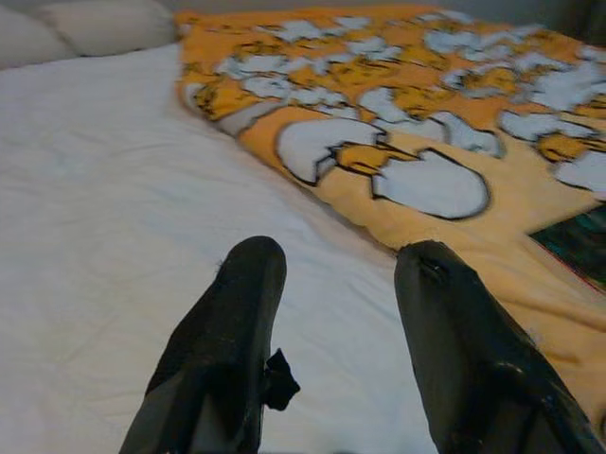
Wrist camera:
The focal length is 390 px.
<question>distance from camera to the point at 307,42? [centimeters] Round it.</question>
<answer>The depth is 95cm.</answer>
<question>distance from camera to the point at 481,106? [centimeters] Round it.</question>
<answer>The depth is 62cm.</answer>
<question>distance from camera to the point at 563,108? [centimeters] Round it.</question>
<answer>The depth is 61cm.</answer>
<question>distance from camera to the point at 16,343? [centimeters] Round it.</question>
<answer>The depth is 32cm.</answer>
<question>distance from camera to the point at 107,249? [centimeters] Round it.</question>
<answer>The depth is 40cm.</answer>
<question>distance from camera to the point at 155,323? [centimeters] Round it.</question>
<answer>The depth is 33cm.</answer>
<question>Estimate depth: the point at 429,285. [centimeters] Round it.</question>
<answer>Approximately 8cm.</answer>
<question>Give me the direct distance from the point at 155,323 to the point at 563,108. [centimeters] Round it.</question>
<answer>Around 67cm, point to point.</answer>
